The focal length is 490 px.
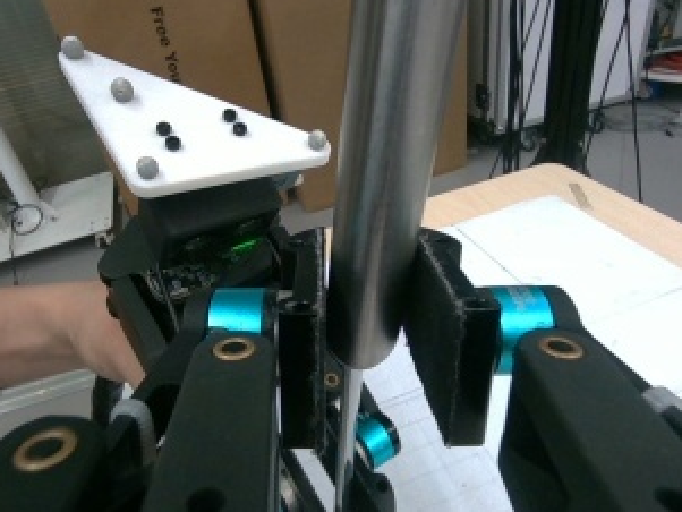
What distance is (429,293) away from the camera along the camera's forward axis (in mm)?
87

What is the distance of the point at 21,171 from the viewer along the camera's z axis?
1.951m

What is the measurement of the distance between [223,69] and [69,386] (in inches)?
44.53

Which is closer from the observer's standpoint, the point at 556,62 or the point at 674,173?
the point at 556,62

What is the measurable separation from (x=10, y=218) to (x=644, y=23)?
281.6cm

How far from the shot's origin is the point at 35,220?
78.54 inches

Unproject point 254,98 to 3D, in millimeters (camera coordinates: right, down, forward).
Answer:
(-318, -578, 1785)

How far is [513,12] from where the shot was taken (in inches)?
48.39

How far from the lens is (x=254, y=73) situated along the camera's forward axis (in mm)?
1740

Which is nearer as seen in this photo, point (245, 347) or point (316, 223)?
point (245, 347)

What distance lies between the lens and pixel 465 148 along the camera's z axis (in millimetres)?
2131

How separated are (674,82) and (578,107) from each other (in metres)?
1.737

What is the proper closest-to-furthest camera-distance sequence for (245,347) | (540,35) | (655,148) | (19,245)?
(245,347) < (540,35) < (19,245) < (655,148)

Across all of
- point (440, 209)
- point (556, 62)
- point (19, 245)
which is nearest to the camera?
point (440, 209)

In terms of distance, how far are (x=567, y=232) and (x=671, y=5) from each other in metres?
2.836

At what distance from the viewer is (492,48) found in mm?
2010

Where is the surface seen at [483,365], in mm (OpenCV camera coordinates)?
(22, 17, 77)

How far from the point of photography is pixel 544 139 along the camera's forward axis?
1417 mm

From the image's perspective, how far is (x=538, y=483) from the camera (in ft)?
0.222

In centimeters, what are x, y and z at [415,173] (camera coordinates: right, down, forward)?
(1.2, -1.3, 7.9)

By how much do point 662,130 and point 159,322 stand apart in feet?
8.664

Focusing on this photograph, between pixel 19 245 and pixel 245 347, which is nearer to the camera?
pixel 245 347
